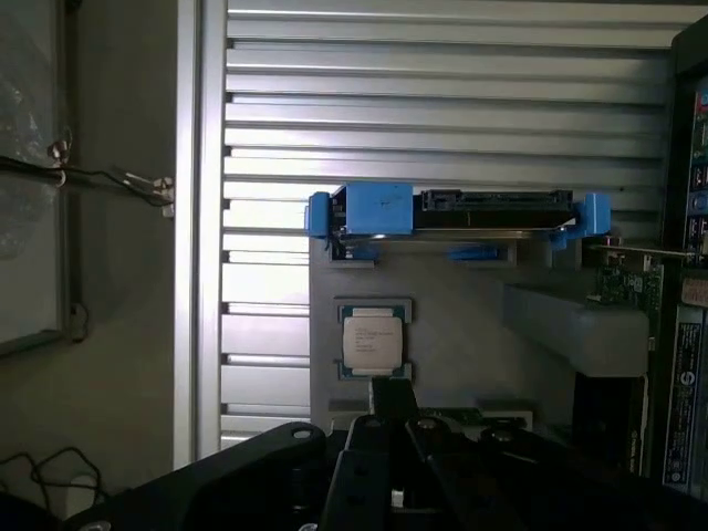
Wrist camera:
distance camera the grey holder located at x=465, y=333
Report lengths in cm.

32.3 centimetres

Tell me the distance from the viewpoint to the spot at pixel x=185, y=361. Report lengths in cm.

33.4 centimetres

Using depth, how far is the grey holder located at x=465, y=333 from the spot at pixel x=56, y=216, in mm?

1102 millimetres

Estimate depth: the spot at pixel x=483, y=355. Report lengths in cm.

32.4 centimetres

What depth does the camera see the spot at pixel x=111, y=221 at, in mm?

1144 millimetres

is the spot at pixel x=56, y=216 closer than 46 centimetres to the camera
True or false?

False

